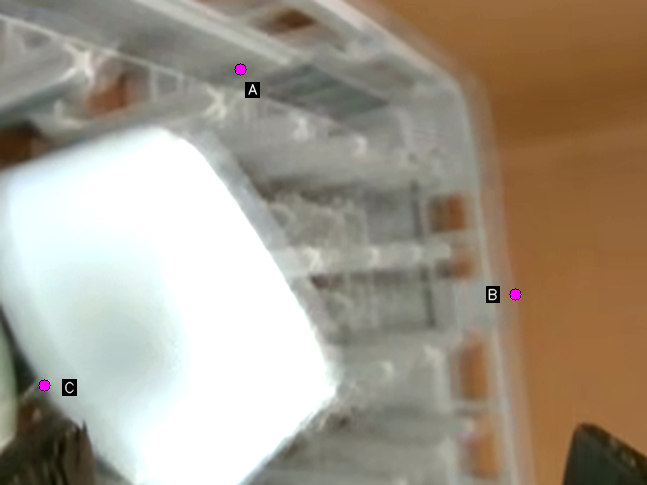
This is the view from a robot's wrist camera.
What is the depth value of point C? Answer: 5.6 inches
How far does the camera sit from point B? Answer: 26.2 inches
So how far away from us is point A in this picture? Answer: 12.0 inches
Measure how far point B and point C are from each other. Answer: 23.2 inches
